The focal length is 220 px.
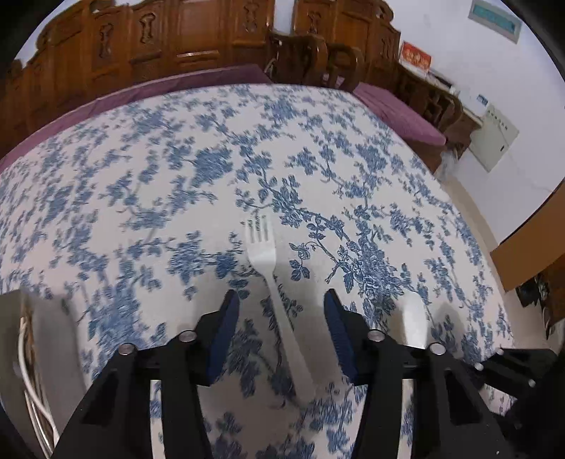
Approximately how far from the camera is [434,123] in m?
0.814

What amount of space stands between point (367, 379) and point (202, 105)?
1.380 ft

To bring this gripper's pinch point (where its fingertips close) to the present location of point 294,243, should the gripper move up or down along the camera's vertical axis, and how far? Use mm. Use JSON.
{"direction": "up", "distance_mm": 32}

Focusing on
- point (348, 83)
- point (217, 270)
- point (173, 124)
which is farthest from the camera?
point (348, 83)

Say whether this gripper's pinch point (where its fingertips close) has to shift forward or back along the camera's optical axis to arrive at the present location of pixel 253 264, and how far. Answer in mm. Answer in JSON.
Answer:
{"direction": "forward", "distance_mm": 46}

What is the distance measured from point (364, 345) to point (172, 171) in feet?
0.807

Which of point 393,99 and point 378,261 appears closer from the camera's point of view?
point 378,261

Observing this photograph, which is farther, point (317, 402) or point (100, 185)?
point (100, 185)

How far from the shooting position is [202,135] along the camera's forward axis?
0.261 m

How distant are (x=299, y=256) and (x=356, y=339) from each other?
0.114 m

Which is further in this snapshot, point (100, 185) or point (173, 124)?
point (173, 124)

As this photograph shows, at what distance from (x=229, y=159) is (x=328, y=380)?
0.246 meters

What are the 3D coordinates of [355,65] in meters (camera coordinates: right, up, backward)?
(0.214, 0.509, -0.450)

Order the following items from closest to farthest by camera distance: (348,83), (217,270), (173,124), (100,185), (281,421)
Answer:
(281,421) < (217,270) < (100,185) < (173,124) < (348,83)

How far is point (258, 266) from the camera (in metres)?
0.176

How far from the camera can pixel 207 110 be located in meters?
0.303

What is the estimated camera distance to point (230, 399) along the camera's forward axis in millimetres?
120

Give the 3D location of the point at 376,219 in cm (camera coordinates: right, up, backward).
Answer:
(10.5, 2.4, -22.7)

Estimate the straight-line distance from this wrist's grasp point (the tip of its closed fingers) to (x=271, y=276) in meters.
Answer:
0.043

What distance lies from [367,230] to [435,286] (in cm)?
10.5

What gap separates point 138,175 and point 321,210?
0.216m

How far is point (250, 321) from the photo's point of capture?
0.502ft

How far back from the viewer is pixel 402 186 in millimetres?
273

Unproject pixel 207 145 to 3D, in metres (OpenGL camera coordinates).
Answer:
(-0.097, 0.123, -0.250)

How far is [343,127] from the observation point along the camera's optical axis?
332mm

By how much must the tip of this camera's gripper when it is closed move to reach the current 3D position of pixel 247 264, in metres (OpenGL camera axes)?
(-0.029, 0.015, -0.047)

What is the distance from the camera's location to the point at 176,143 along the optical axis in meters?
0.246
